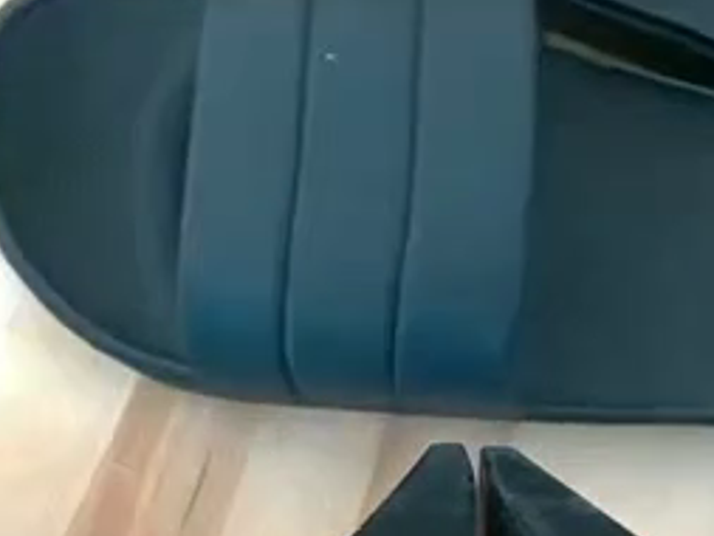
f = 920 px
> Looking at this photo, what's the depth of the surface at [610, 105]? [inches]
8.5 inches.
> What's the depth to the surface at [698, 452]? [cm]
23.4 centimeters.
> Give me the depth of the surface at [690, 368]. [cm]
20.8 centimeters.
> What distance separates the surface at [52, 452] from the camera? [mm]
223 millimeters.
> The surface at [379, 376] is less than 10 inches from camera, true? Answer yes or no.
Yes.
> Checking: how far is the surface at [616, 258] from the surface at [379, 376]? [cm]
6.7 centimeters.
